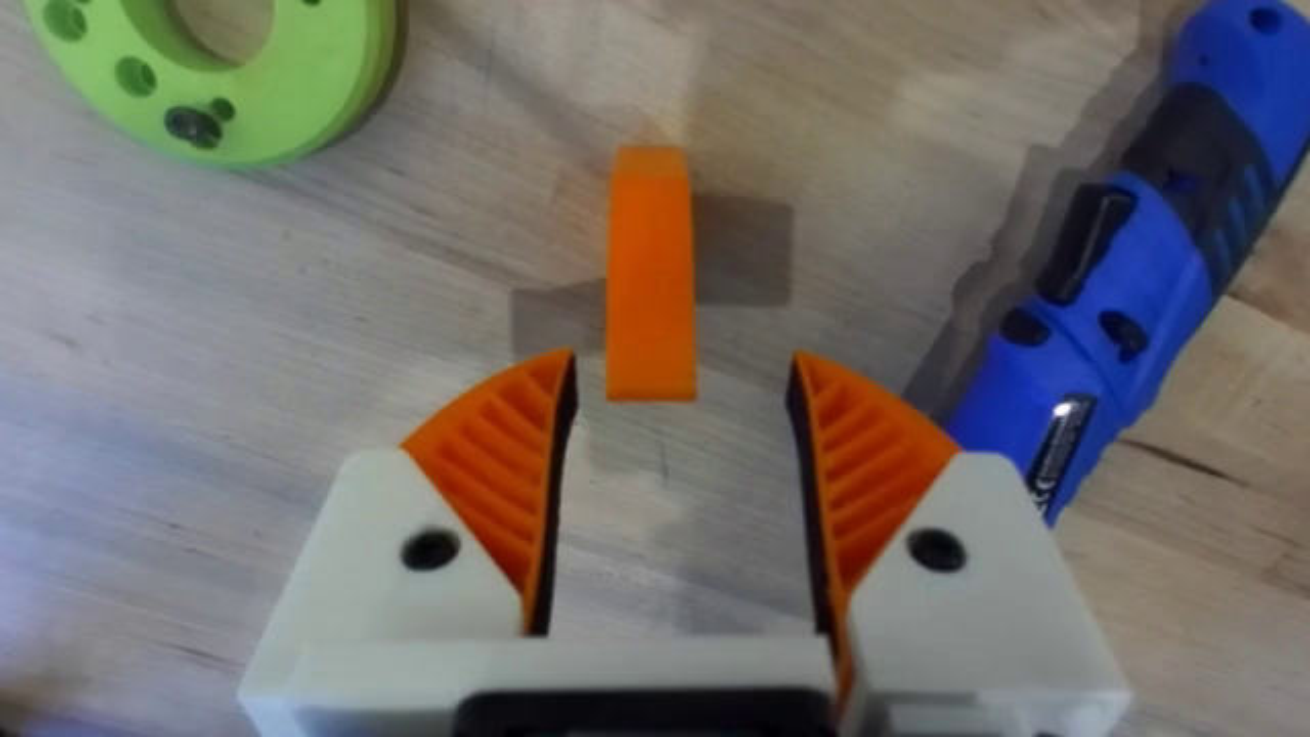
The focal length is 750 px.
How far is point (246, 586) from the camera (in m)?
0.290
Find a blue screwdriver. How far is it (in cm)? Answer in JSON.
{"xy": [1147, 308], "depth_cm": 21.3}
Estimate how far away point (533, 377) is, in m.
0.160
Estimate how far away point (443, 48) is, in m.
0.216
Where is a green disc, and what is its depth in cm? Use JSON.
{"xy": [228, 72], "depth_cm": 19.7}
